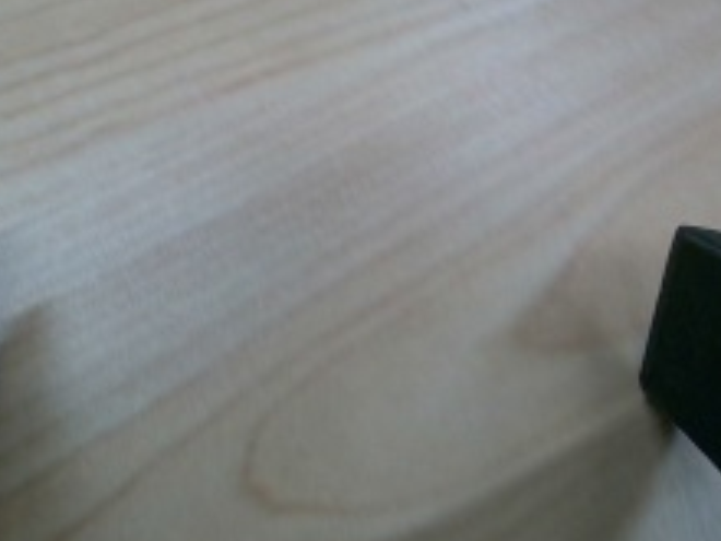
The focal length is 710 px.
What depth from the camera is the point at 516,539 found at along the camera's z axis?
9.6cm

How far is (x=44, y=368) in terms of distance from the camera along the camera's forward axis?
94 millimetres

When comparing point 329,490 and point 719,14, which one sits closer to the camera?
point 329,490

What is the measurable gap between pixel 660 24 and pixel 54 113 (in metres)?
0.105

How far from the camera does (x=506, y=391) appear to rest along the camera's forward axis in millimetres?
103

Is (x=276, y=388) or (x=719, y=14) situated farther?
(x=719, y=14)

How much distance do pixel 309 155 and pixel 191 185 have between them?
0.063ft

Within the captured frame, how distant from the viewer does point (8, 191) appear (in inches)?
4.02

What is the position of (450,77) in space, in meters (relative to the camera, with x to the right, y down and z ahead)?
(0.015, -0.032, 0.121)

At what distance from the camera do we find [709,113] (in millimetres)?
125

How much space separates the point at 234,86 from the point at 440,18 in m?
0.039

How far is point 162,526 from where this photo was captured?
0.293 ft

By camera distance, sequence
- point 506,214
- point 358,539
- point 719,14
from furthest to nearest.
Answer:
point 719,14
point 506,214
point 358,539

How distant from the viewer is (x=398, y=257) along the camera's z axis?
0.353ft

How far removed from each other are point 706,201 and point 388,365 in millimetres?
58

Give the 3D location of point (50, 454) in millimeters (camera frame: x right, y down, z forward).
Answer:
(-41, 24, 90)

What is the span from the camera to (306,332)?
101mm

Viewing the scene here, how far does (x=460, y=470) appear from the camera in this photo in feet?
0.321

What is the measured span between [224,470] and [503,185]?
0.197ft

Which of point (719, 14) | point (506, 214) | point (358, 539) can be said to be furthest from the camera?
point (719, 14)

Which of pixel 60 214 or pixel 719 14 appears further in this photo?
pixel 719 14

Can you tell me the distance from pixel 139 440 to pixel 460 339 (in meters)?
0.046

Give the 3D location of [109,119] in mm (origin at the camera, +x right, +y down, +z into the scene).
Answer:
(-40, -24, 109)
